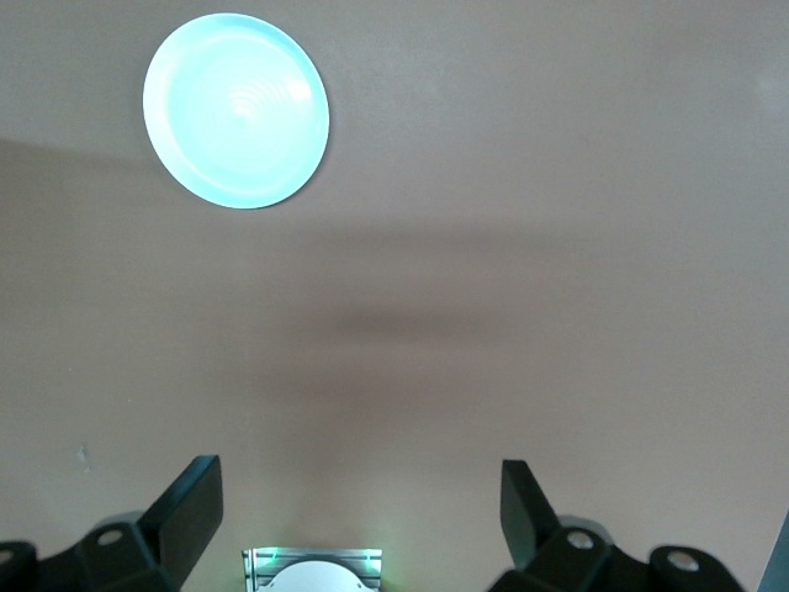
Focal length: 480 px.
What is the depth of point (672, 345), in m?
0.590
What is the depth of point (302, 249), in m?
0.541
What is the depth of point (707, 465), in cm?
64.8
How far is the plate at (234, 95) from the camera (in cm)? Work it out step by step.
Physical size ~ 18.8 cm
Edge pixels: (143, 111), (328, 111)
Apparent size = 328 - 143 = 185 px
Depth = focal length * physical size / apparent size = 480 * 18.8 / 185 = 48.8 cm
